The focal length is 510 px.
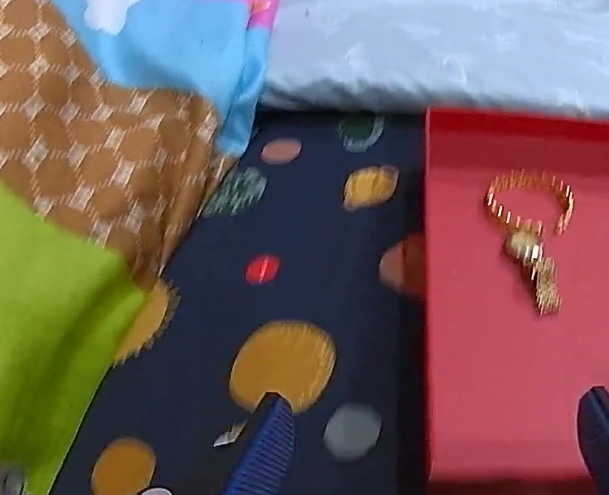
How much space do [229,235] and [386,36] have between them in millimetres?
235

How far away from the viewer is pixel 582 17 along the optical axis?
18.30 inches

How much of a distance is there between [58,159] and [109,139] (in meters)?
0.045

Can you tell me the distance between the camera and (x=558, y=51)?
398 millimetres

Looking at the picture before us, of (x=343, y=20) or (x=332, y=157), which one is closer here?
(x=332, y=157)

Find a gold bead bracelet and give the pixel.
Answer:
(528, 201)

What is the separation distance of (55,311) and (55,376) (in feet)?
0.103

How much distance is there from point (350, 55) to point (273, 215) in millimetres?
161

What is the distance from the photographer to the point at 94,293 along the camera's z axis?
25.6 centimetres

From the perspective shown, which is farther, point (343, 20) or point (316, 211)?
point (343, 20)

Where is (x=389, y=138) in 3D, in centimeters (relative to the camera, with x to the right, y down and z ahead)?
(6.3, -8.3, 37.9)

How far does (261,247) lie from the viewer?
31.1 centimetres

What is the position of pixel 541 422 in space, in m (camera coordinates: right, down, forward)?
(0.104, 0.080, 0.202)

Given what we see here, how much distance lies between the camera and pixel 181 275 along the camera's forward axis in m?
0.304

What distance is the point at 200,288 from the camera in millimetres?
293

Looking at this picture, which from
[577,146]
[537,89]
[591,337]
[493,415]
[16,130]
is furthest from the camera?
[537,89]

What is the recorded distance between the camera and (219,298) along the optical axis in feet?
0.937

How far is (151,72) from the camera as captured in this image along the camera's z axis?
0.349 m
